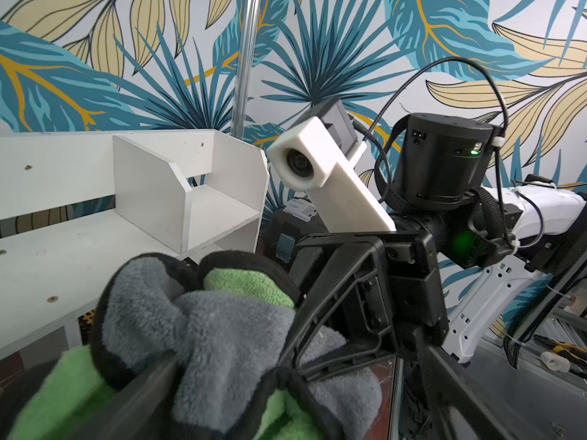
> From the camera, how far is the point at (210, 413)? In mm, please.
76
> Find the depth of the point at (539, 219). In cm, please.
29.7
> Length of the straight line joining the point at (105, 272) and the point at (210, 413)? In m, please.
0.280
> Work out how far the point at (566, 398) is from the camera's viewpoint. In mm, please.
616
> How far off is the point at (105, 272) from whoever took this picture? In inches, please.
11.2
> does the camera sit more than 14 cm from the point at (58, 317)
Yes.
